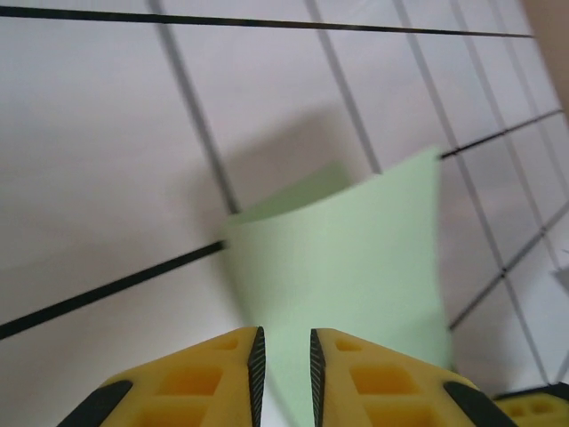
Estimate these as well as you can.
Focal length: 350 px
To head to the pale green paper @ x=334, y=229, should the strip @ x=87, y=17 move down or up in the image? -> down
To reach the pale green paper @ x=334, y=229, does the strip @ x=87, y=17 need to go left or right, judging by the image? -> right
